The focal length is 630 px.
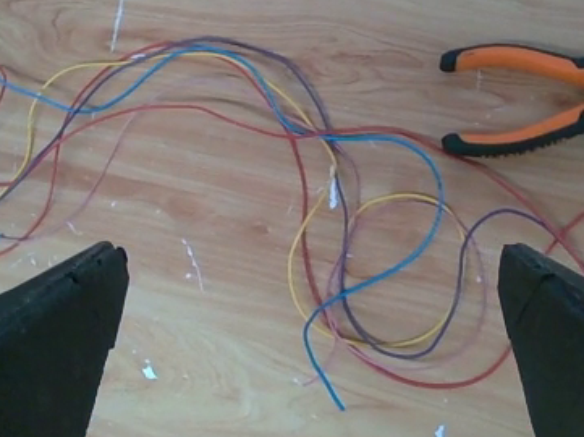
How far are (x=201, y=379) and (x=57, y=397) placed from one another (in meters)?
0.238

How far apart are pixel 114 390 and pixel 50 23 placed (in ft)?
0.803

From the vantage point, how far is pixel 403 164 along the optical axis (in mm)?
350

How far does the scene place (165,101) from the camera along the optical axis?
0.390 m

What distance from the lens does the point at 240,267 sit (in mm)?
357

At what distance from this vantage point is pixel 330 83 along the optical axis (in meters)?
0.370

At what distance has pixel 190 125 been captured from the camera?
1.256ft

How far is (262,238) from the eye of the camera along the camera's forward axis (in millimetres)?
358

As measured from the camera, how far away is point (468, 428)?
315mm

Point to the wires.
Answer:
(311, 263)

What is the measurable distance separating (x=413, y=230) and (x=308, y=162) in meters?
0.072

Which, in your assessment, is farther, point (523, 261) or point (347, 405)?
point (347, 405)

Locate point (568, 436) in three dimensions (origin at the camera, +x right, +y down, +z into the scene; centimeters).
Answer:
(4.9, 3.8, 11.2)

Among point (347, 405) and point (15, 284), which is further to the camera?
point (15, 284)

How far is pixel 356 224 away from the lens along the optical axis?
34.9 cm

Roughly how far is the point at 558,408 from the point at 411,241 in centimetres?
22.5

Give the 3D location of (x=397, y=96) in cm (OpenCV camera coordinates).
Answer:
(6.1, -7.1, 36.0)

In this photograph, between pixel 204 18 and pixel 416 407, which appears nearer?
pixel 416 407
